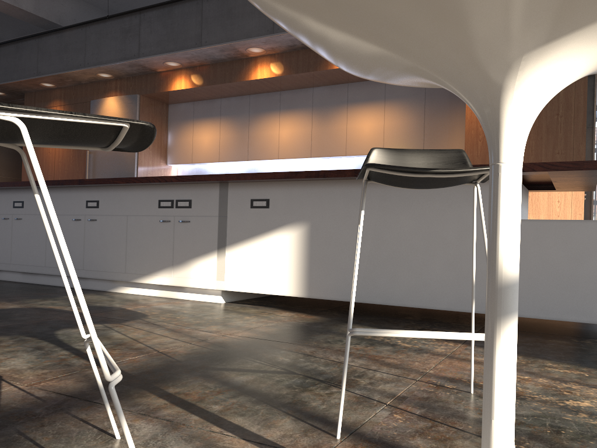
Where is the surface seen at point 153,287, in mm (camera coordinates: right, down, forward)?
(-1379, 433, 4253)

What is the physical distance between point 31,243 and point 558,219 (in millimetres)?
4923

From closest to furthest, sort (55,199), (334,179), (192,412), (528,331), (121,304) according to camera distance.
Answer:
(192,412) → (528,331) → (334,179) → (121,304) → (55,199)

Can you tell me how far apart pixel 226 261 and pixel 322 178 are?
3.36ft

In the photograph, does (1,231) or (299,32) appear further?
(1,231)

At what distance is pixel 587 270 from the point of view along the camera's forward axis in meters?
2.76

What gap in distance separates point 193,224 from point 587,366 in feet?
9.35

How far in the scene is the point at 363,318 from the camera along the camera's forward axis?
3.38 meters

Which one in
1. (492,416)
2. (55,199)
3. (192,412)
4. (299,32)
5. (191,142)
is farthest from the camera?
(191,142)

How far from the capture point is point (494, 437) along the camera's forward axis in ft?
2.73

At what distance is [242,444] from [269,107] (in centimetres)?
603

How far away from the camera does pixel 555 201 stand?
187 inches

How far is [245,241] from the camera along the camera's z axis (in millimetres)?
3776

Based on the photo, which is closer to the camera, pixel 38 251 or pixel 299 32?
pixel 299 32

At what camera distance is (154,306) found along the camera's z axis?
364 centimetres

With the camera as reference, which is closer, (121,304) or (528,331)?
(528,331)

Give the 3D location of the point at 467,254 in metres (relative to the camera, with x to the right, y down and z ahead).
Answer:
(0.87, 0.11, 3.05)

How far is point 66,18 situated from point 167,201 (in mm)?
5081

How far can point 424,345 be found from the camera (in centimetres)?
258

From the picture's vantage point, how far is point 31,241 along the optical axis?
192 inches

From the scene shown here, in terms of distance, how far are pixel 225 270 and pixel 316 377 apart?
6.82 feet

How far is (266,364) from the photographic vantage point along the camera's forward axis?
2080 mm

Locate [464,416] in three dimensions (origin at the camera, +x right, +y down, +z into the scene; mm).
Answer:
(429, 538, 1532)
